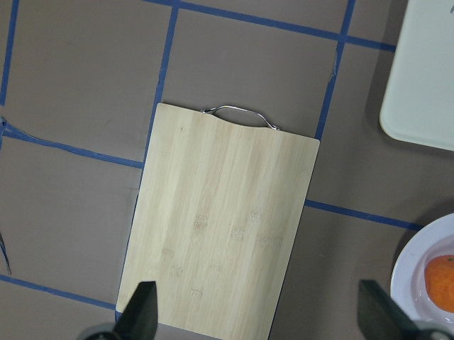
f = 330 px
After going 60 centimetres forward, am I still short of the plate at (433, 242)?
No
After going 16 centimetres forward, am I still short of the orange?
Yes
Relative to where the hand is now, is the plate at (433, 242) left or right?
Right
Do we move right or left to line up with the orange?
Right
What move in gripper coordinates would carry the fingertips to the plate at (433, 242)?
26.9 centimetres right, 7.5 centimetres down, 29.1 centimetres forward
